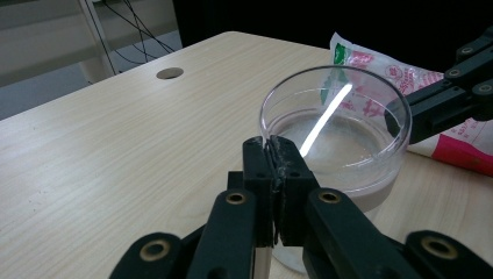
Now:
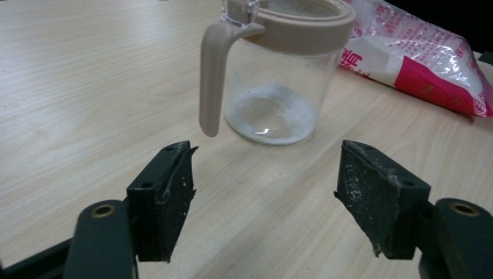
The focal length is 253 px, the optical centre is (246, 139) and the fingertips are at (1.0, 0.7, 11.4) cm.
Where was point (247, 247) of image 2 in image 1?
out of view
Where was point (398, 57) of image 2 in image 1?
[434, 135]
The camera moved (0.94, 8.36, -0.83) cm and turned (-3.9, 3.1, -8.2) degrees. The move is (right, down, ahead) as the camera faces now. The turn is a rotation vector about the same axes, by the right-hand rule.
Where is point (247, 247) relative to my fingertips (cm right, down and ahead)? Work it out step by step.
In image 1: out of view, so can't triangulate
Depth: about 13.5 cm
Right of the camera = (x - centre x) * depth / focal length = (247 - 246) * 13.5 / 253 = 0.1 cm
Down from the camera = (y - centre y) * depth / focal length = (247 - 139) * 13.5 / 253 = 5.8 cm
Offset = (right, down, depth) - fingertips = (0.1, 5.8, 13.5) - (1.0, 0.7, 11.4) = (-0.9, 5.1, 2.1) cm
Between the fingers? no
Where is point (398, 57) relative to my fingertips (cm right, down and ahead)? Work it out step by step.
In image 1: (434, 135)
Lens distortion: small
With the camera's turn undone = (434, 135) rotated by (3.9, -3.1, 8.2) degrees = (413, 143)
Shift in y = 143 - 57 = 86 px
Pixels from centre = 143 - 139 = 4 px
Depth = (focal length * move down - pixels from centre * move ahead) / shift = (253 * 8.36 - 4 * (-0.83)) / 86 = (2115.08 - (-3.32)) / 86 = 2118.4 / 86 = 24.6 cm
Right of the camera = (x - centre x) * depth / focal length = (398 - 246) * 24.6 / 253 = 14.8 cm
Down from the camera = (y - centre y) * depth / focal length = (57 - 139) * 24.6 / 253 = -8.0 cm
Offset = (right, down, depth) - fingertips = (14.8, -8.0, 24.6) - (1.0, 0.7, 11.4) = (13.8, -8.7, 13.2) cm
Between the fingers? no
